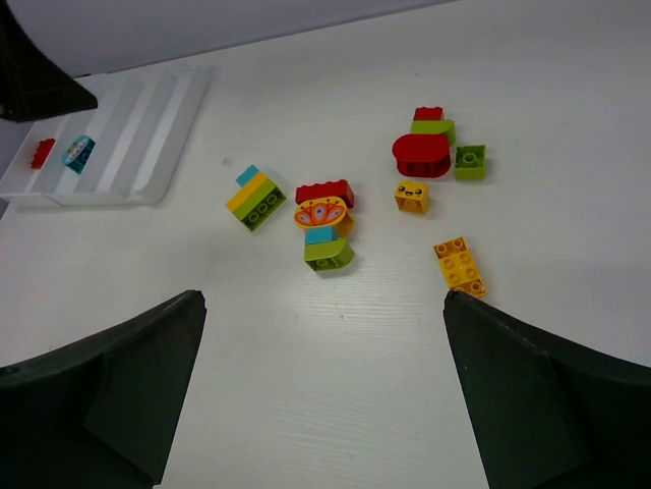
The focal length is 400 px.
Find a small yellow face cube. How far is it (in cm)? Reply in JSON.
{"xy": [412, 194], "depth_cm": 42.0}
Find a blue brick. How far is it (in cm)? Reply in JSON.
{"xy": [319, 234], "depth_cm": 43.7}
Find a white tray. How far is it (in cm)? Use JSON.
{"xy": [138, 126], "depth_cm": 66.2}
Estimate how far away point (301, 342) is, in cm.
42.4
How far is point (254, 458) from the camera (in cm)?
38.8
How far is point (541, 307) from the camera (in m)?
0.358
